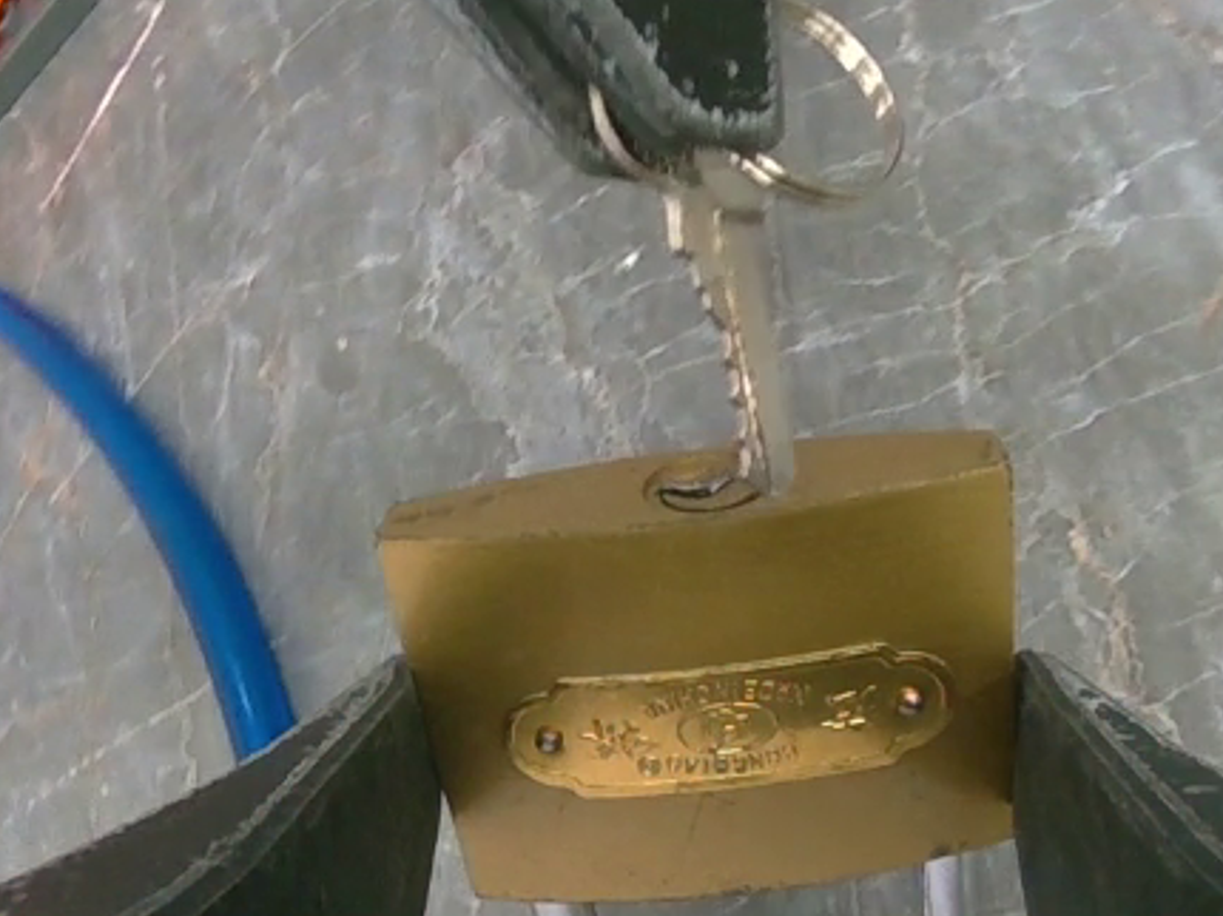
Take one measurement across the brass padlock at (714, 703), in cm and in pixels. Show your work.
Physical span ≈ 5.0 cm
Edges: (689, 458), (733, 888)
Span in pixels = sqrt((733 - 689)^2 + (888 - 458)^2) = 432 px
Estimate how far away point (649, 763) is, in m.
0.14
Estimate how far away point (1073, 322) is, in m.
0.21
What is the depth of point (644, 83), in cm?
9.2
